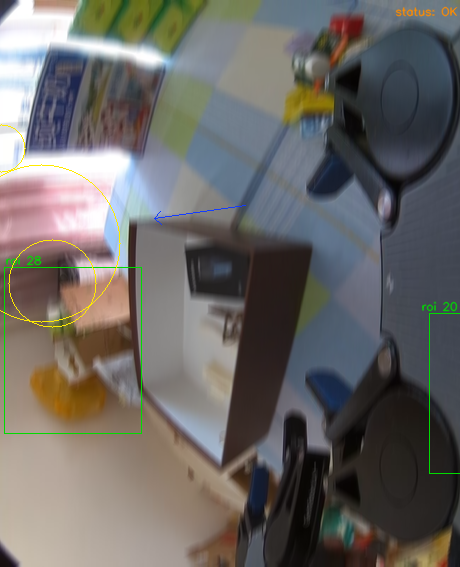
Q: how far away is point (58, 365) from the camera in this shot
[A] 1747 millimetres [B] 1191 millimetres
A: [B]
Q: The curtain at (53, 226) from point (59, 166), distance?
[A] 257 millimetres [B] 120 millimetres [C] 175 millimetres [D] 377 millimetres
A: [D]
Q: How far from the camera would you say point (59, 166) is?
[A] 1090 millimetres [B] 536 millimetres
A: [A]
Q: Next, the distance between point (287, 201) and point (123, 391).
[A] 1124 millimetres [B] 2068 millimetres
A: [A]
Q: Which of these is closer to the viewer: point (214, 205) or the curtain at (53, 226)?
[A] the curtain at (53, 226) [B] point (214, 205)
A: [B]
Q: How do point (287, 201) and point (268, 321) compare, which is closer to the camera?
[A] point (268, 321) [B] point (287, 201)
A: [A]
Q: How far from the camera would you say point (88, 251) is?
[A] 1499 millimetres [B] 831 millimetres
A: [A]
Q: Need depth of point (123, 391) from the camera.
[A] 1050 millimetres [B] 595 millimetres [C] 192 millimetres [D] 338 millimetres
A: [A]
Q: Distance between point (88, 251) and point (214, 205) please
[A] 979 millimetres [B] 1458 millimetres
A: [B]
